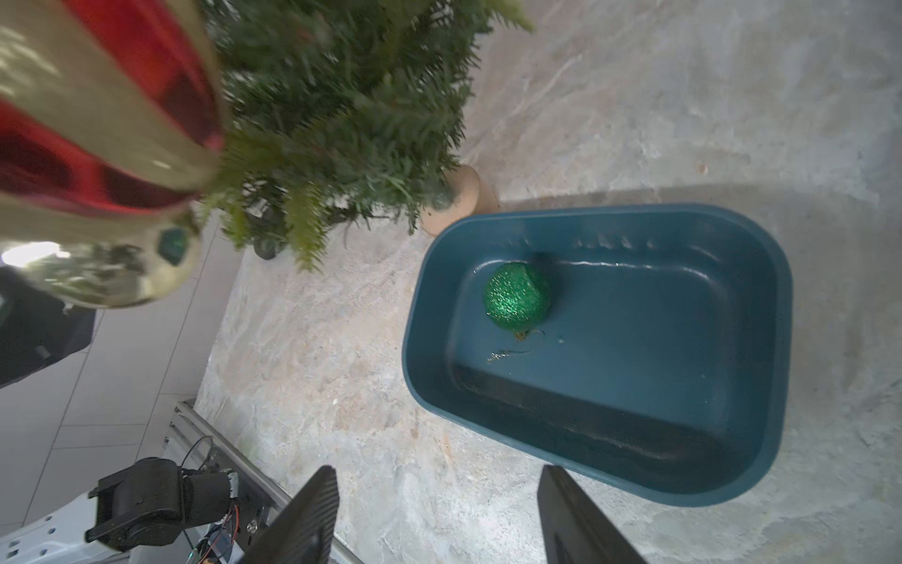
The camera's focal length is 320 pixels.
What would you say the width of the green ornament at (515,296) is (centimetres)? 5.6 centimetres.
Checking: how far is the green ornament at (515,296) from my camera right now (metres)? 0.267 metres.
